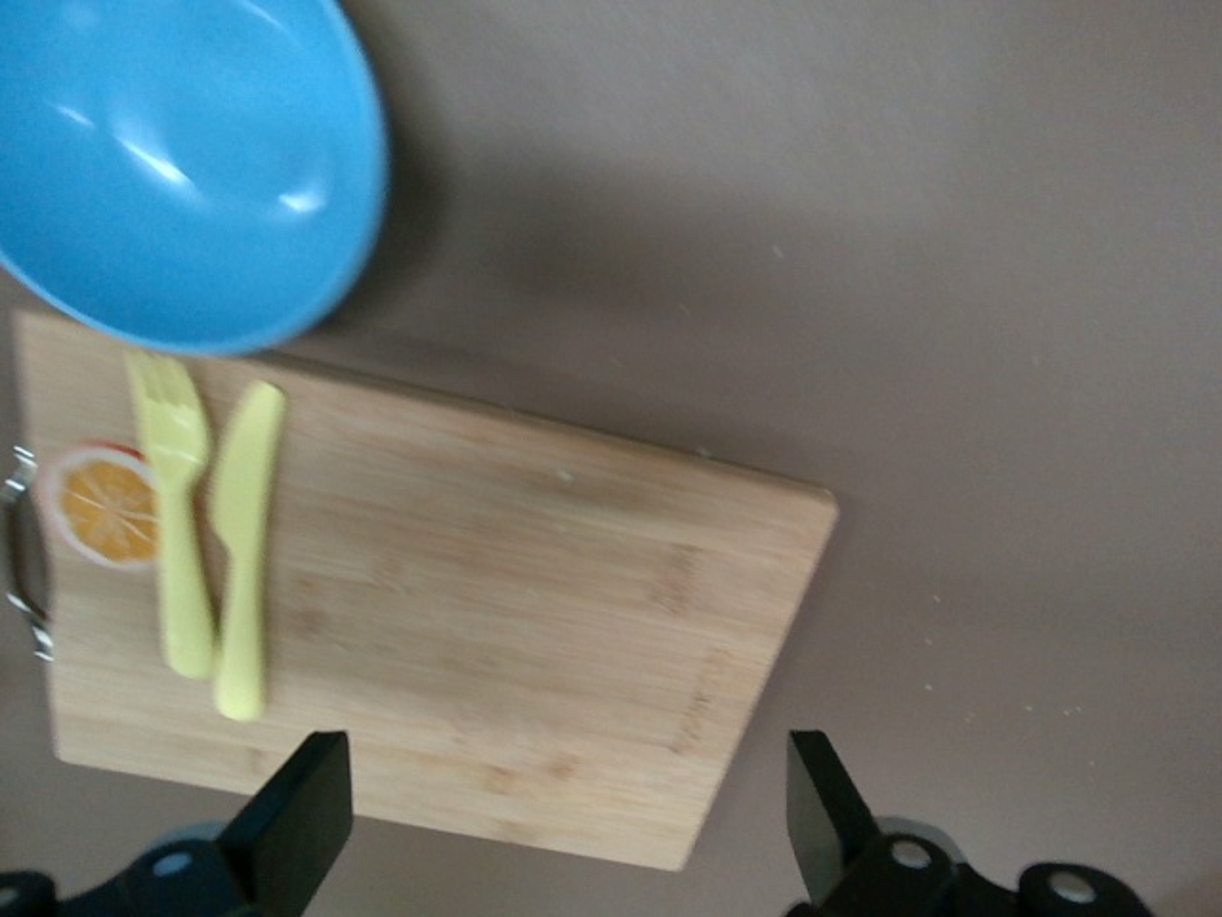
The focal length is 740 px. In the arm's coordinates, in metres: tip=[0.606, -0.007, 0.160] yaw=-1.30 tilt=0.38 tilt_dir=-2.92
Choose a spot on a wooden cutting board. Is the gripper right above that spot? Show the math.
Wooden cutting board: at (537, 612)
Spot straight below the gripper: (596, 455)
Gap right in the picture ≈ -0.029 m
Gap up in the picture ≈ -0.075 m
Picture right, in the arm's axes = (cos(yaw), sin(yaw)) = (cos(-1.30), sin(-1.30)) = (0.267, -0.964)
Picture up, in the arm's axes = (-sin(yaw), cos(yaw)) = (0.964, 0.267)
Move = gap right · picture right + gap up · picture up = -0.029 · (0.267, -0.964) + (-0.075) · (0.964, 0.267) = (-0.080, 0.008) m
Goal = tip + move = (0.606, -0.007) + (-0.080, 0.008) = (0.526, 0.001) m
Length of the move = √((-0.080)² + 0.008²) = 0.080 m
Lined up (within 0.02 m)? 0.080 ≥ 0.02, so no
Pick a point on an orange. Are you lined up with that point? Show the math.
Orange: at (96, 491)
Spot straight below the gripper: (596, 455)
Gap right in the picture ≈ -0.205 m
Gap up in the picture ≈ -0.010 m
Picture right, in the arm's axes = (cos(yaw), sin(yaw)) = (cos(-1.30), sin(-1.30)) = (0.267, -0.964)
Picture up, in the arm's axes = (-sin(yaw), cos(yaw)) = (0.964, 0.267)
Move = gap right · picture right + gap up · picture up = -0.205 · (0.267, -0.964) + (-0.010) · (0.964, 0.267) = (-0.064, 0.195) m
Goal = tip + move = (0.606, -0.007) + (-0.064, 0.195) = (0.542, 0.188) m
Length of the move = √((-0.064)² + 0.195²) = 0.205 m
Lined up (within 0.02 m)? 0.205 ≥ 0.02, so no
